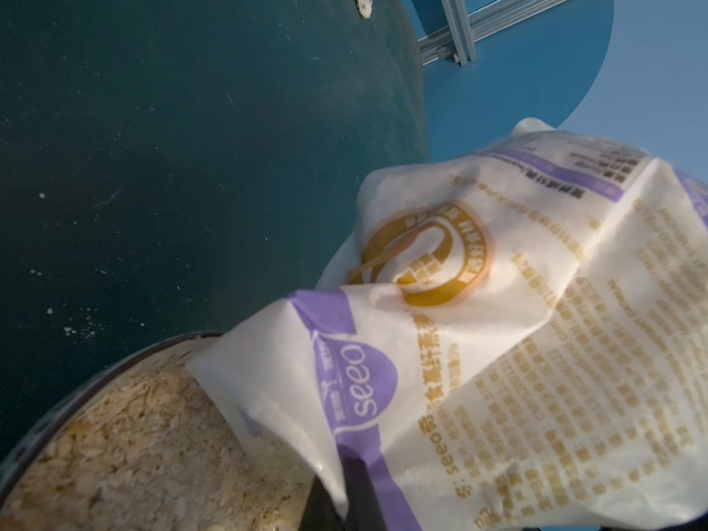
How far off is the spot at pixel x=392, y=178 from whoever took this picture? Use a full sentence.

From where the picture was taken, the spot at pixel x=392, y=178 is about 11.3 centimetres away.

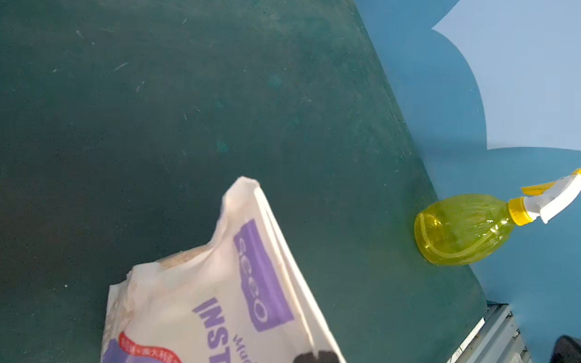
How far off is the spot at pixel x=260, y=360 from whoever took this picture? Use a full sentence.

From where the picture was taken, the spot at pixel x=260, y=360 is about 10.6 centimetres away.

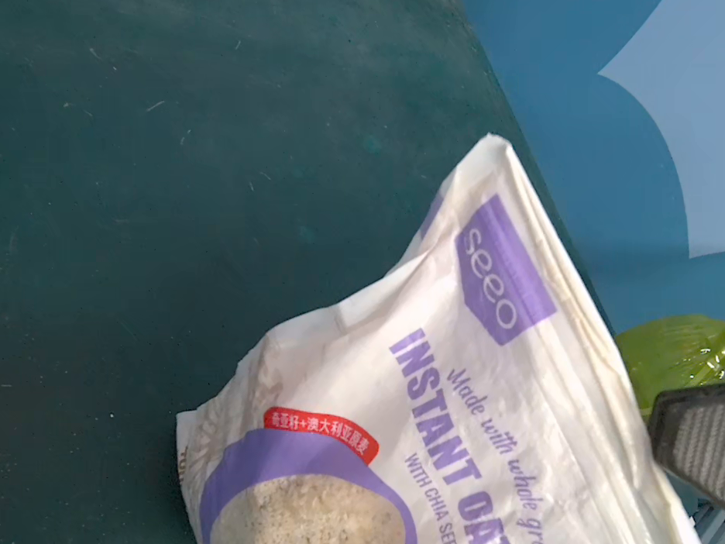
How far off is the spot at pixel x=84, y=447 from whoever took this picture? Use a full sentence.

From where the picture was taken, the spot at pixel x=84, y=447 is about 23.3 centimetres away.

